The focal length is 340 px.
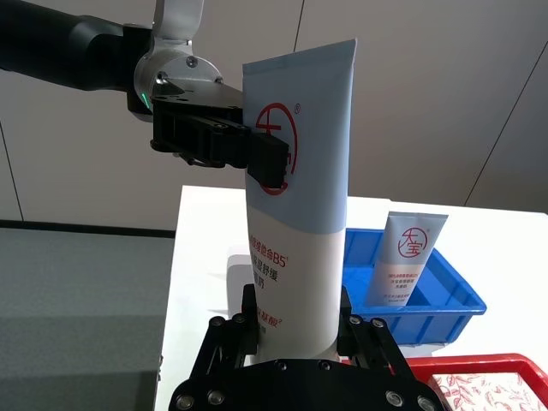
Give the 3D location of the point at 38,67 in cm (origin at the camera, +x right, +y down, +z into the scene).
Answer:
(-23.6, -14.0, 33.3)

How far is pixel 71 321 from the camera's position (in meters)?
1.137

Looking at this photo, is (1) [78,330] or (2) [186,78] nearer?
(2) [186,78]

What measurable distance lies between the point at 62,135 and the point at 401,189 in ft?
4.905

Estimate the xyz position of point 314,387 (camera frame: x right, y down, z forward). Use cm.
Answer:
(1.3, 5.8, 10.7)

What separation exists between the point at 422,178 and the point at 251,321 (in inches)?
64.01

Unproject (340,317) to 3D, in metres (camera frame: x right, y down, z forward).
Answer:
(0.030, 0.050, 0.153)

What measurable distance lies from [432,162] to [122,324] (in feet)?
4.779

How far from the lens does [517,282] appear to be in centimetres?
63.4

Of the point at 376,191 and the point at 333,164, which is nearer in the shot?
the point at 333,164

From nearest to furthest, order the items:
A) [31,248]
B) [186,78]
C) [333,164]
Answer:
[333,164], [186,78], [31,248]

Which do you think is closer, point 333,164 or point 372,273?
point 333,164

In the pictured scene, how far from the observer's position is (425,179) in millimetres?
1605

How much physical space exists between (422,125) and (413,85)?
189 mm

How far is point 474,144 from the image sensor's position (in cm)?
152.1

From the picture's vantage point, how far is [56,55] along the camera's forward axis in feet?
1.057

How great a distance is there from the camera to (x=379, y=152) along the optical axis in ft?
4.951

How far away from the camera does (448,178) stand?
1.612 metres

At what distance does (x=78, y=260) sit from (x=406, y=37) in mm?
1567

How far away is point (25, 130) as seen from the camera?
50.65 inches

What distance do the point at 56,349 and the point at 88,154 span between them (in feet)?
2.421

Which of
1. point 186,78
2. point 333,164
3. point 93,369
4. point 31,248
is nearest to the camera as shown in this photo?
point 333,164

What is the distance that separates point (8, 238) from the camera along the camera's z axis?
4.752 feet
